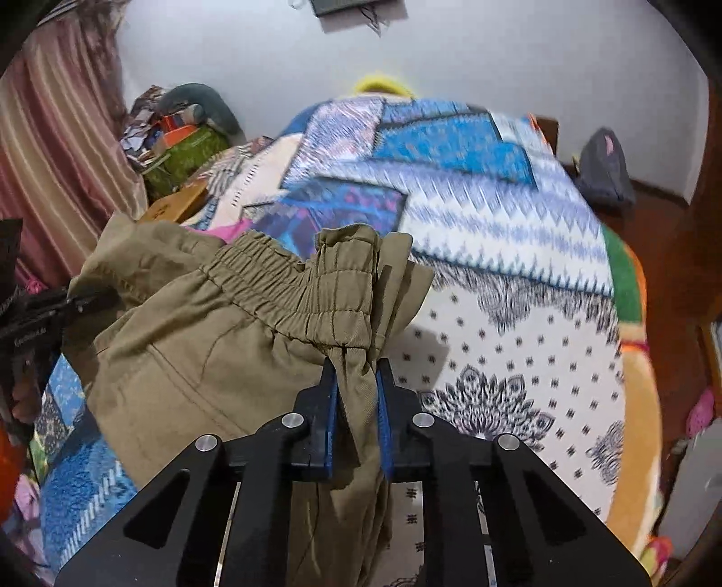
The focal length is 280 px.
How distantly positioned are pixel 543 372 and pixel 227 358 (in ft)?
0.71

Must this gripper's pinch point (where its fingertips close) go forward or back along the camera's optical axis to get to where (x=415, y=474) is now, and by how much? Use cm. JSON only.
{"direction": "back", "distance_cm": 6.8}

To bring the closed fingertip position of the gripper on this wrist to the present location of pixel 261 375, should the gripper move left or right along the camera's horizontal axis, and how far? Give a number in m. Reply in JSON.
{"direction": "left", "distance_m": 0.050}

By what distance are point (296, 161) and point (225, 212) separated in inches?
7.01

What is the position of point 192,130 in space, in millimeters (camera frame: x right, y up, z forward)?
(-966, 1016, 1240)

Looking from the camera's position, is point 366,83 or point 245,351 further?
point 366,83

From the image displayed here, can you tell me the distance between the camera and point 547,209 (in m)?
0.23

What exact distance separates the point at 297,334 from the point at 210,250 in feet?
0.40

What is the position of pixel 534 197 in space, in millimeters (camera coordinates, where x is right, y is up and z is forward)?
(196, 110, 240)

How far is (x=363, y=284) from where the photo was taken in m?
0.13

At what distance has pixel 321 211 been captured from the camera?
28.1 centimetres

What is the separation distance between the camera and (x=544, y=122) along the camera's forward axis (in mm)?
549

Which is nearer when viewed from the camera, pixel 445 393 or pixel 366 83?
pixel 445 393

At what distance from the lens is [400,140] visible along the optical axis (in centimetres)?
42.6

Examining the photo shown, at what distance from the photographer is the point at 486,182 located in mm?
260

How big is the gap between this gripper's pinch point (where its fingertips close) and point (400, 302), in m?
0.04

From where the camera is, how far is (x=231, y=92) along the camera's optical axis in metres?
1.23

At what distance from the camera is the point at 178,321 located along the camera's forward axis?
15.4 cm

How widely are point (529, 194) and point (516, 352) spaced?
0.18 meters

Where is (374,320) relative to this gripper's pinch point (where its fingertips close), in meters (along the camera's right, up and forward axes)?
(0.009, 0.027, 0.001)

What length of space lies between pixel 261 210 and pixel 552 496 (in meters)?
0.53

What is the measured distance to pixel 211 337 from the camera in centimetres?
15.0

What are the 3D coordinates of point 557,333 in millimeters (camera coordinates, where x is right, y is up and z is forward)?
(167, -28, 182)

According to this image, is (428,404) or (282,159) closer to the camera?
(428,404)

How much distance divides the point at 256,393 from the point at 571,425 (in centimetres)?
20.9

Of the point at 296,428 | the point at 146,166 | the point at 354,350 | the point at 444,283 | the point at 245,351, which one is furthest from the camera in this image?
the point at 146,166

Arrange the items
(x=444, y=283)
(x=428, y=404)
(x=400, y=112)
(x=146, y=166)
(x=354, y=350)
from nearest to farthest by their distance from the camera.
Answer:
1. (x=354, y=350)
2. (x=428, y=404)
3. (x=444, y=283)
4. (x=400, y=112)
5. (x=146, y=166)
